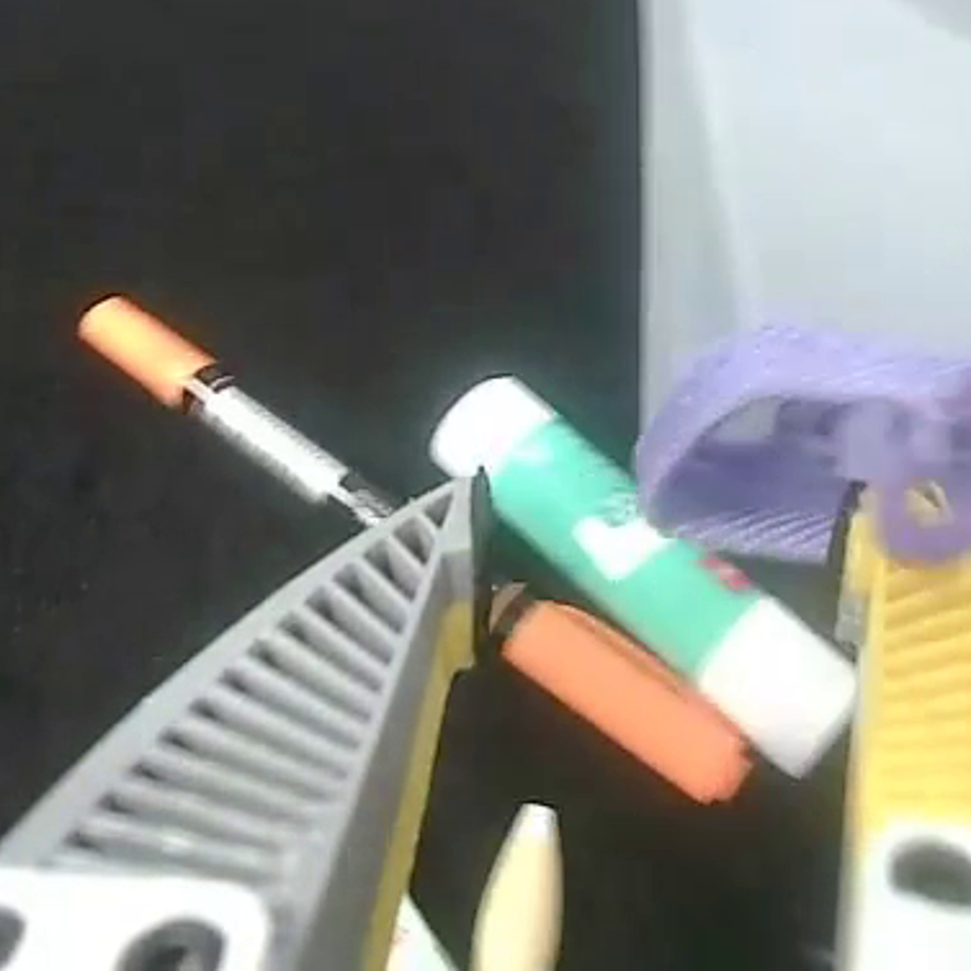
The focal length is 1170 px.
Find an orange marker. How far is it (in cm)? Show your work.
Pixel: (598, 673)
Edges: (592, 724), (645, 654)
Apparent span = sqrt((645 - 592)^2 + (724 - 654)^2) = 88 px
True span ≈ 1.4 cm
Depth = focal length * true span / apparent span = 1170 * 1.4 / 88 = 18.6 cm
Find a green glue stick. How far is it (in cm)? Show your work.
Pixel: (753, 660)
Edges: (460, 402), (838, 736)
Apparent span = sqrt((838 - 460)^2 + (736 - 402)^2) = 504 px
True span ≈ 8.8 cm
Depth = focal length * true span / apparent span = 1170 * 8.8 / 504 = 20.4 cm
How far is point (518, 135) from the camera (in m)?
0.284
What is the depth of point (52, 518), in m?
0.214
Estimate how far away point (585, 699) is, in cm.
19.5
